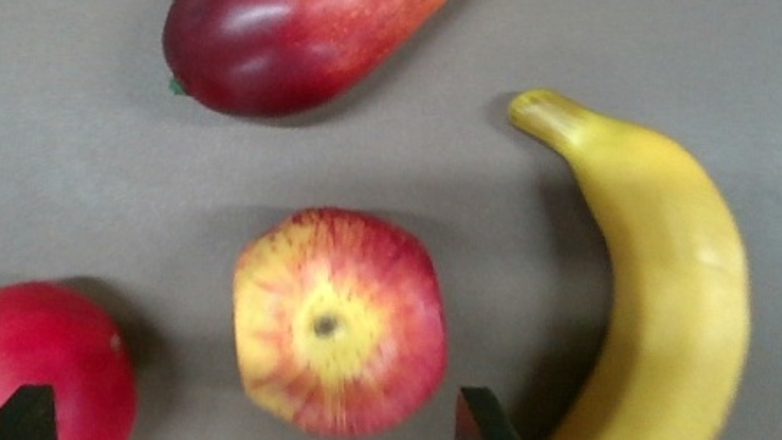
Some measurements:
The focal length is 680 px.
(1) If the robot grabbed the apple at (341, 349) when it meant to grab the banana, did it err to the left or right?
Solution: left
(2) Suppose the apple leans over sideways onto the banana. Which side of the apple should be propped, right or left, camera's view?
Solution: right
(3) Cropping in from just one edge, from which edge, top or bottom, would the banana survive longer than the apple?
Solution: top
(4) Rejecting the object shown lower in the frame, which of the apple or the banana would be chosen?
Solution: the apple
